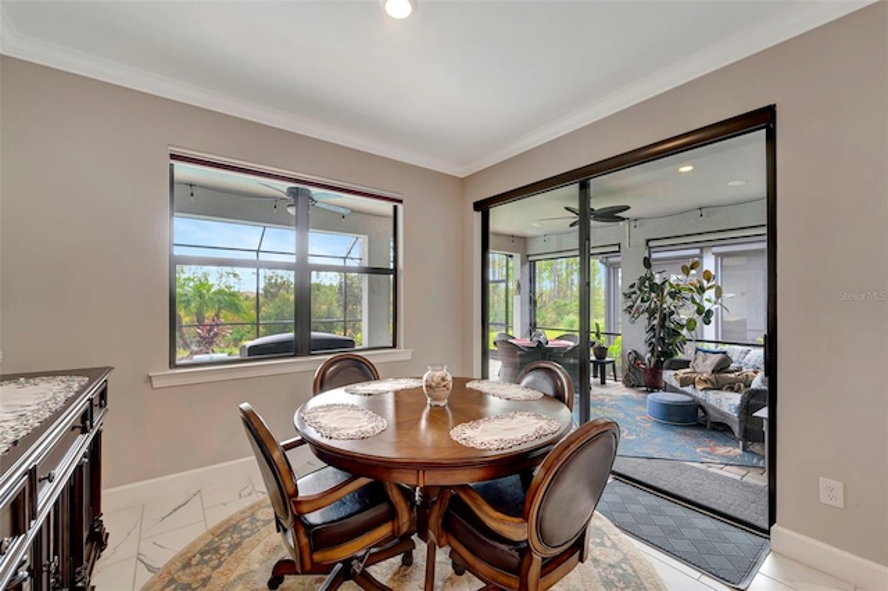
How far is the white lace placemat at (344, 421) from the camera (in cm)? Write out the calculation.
Endpoints: (303, 421), (387, 422)
Real size ~ 36.0 cm
Apparent size = sqrt((387 - 303)**2 + (422 - 421)**2) = 84 px
Focal length ~ 380 px
Distance from the camera = focal length * real size / apparent size = 380 * 36.0 / 84 = 162.9 cm
